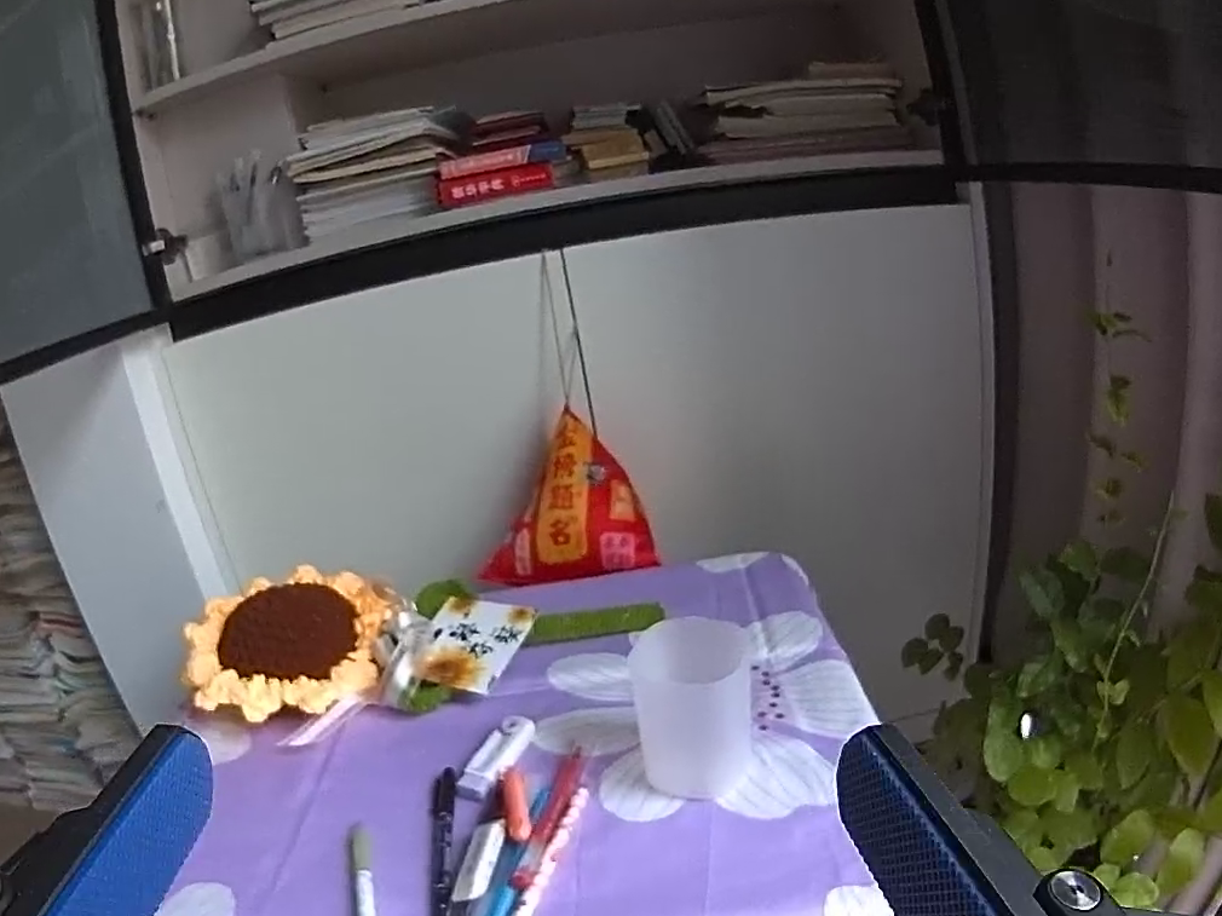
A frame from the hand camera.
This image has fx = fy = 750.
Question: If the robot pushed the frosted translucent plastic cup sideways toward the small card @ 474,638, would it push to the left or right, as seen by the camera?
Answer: left

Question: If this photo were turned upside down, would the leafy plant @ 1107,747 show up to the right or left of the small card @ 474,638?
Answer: left

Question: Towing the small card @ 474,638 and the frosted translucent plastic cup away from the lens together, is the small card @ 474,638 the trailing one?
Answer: no

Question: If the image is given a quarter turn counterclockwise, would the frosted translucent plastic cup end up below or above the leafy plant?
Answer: below

